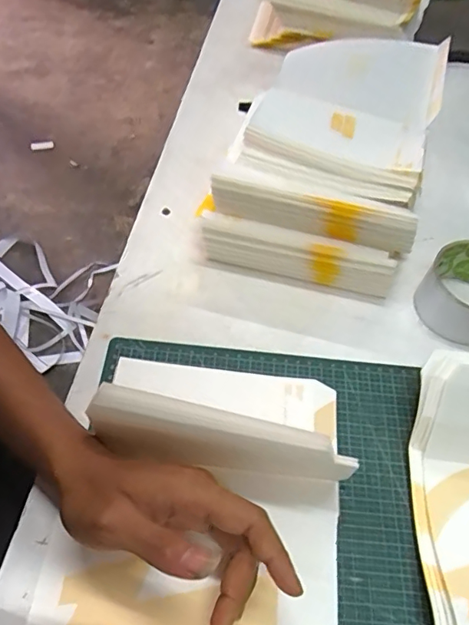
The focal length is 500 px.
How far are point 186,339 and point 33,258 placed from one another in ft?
3.519

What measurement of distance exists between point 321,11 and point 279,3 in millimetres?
61

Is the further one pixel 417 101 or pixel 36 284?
pixel 36 284

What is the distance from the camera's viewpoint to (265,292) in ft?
1.539

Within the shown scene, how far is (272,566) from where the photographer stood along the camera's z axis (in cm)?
25.4

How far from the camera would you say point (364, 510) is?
0.344 metres

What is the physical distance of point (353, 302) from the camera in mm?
466

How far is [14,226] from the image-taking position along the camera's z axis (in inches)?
61.91

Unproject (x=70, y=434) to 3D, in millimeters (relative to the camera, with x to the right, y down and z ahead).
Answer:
(-107, 79, 311)

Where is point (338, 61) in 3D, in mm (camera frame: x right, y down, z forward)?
(115, -278, 592)

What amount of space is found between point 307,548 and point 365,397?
0.134 metres

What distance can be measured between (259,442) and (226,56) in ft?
2.110

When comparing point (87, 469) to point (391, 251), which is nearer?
point (87, 469)

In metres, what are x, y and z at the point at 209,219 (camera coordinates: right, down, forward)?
(-0.024, -0.083, 0.460)

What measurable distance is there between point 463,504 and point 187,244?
12.98 inches

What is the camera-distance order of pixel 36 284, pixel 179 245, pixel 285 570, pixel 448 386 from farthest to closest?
pixel 36 284 → pixel 179 245 → pixel 448 386 → pixel 285 570

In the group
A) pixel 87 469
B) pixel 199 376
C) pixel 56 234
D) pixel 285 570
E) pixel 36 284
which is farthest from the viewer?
pixel 56 234

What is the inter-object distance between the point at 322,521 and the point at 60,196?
5.169 ft

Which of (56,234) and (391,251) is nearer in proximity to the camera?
(391,251)

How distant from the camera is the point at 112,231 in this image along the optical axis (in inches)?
60.37

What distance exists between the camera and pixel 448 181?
1.862 ft

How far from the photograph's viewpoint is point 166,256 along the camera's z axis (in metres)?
0.485

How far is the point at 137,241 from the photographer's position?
0.492 meters
